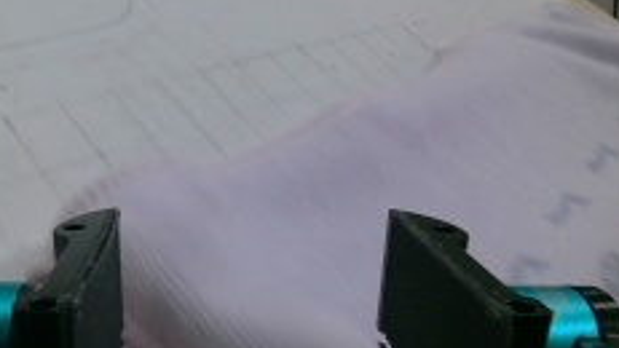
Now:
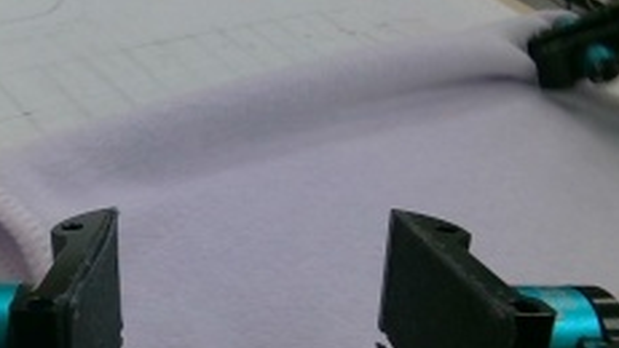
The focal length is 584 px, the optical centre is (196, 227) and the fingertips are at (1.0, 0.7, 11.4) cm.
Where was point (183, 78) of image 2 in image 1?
[266, 110]
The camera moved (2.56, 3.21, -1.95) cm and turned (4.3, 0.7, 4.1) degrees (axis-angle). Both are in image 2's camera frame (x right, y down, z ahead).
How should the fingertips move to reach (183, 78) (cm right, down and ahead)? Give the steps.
In image 1: (266, 110)
Lens distortion: small
Corrected for the turn = (266, 110) rotated by (-4.3, -0.7, -4.1) degrees = (251, 151)
Parallax in y = 151 − 78 = 73 px
Pixels from centre = 151 − 227 = -76 px
Depth = (focal length × move down − pixels from centre × move ahead) / parallax = (584 × 3.21 − (-76) × (-1.95)) / 73 = (1874.64 − 148.2) / 73 = 1726.44 / 73 = 23.6 cm
Right of the camera = (x − centre x) × depth / focal length = (183 − 196) × 23.6 / 584 = -0.5 cm
Down from the camera = (y − centre y) × depth / focal length = (78 − 227) × 23.6 / 584 = -6.0 cm
Offset = (right, down, depth) − fingertips = (-0.5, -6.0, 23.6) − (1.0, 0.7, 11.4) = (-1.5, -6.7, 12.2) cm
If I closed now, would that point be between the fingertips? no
